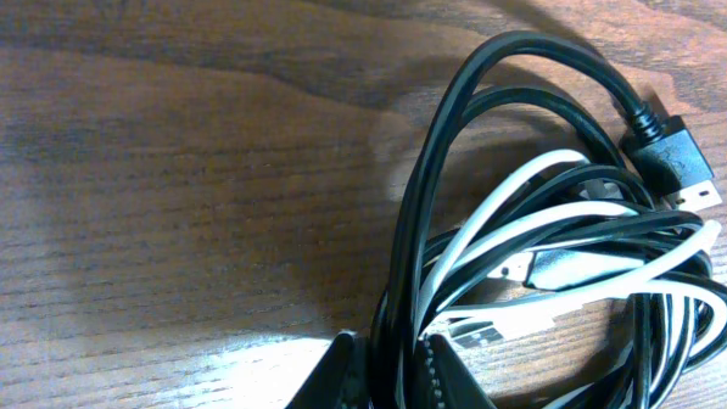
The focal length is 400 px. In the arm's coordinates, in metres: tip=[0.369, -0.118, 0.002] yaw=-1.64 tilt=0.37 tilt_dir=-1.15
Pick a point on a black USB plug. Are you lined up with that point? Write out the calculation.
Black USB plug: pixel (666, 157)
Where the gripper would land: (388, 356)
Gap right in the image: about 0.078 m
Gap up in the image: about 0.046 m
Image right, in the arm's axes = (cos(yaw), sin(yaw)) = (cos(-1.64), sin(-1.64)) = (-0.069, -0.998)
Image up, in the arm's axes = (-sin(yaw), cos(yaw)) = (0.998, -0.069)
Move = gap right * image right + gap up * image up = 0.078 * (-0.069, -0.998) + 0.046 * (0.998, -0.069) = (0.041, -0.081) m
New position = tip + move = (0.369, -0.118) + (0.041, -0.081) = (0.410, -0.199) m
Distance to move = sqrt(0.041^2 + (-0.081)^2) = 0.091 m
Lined up (within 0.02 m)? 0.091 >= 0.02, so no
